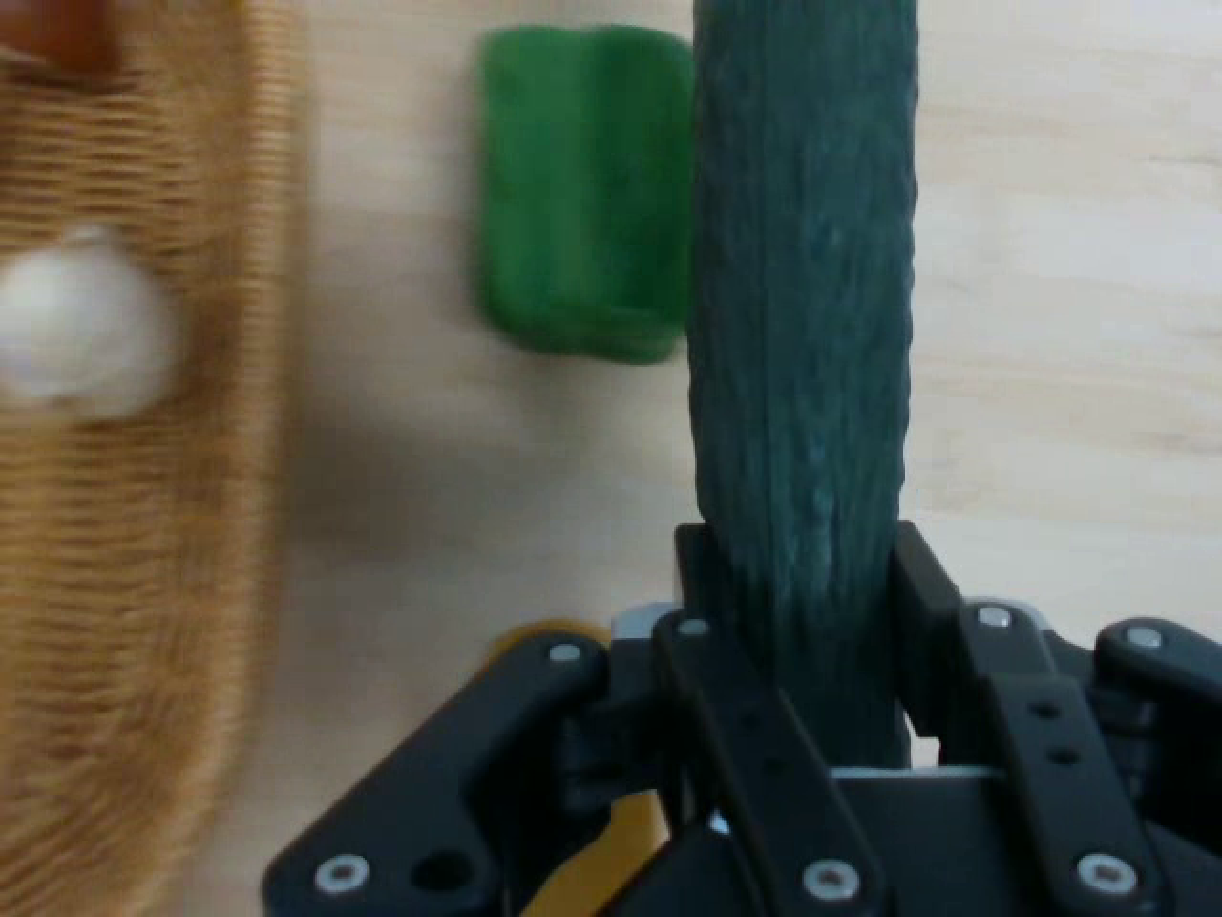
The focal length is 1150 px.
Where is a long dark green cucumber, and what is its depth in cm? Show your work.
Pixel: (799, 333)
Edge pixels: (693, 379), (908, 383)
Span in pixels = √((908 − 693)² + (383 − 379)²) = 215 px
Physical span ≈ 3.3 cm
Distance from the camera = focal length × physical span ÷ span in pixels = 1150 × 3.3 ÷ 215 = 17.7 cm
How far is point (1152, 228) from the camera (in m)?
0.337
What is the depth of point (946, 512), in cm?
32.3
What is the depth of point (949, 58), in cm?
34.5
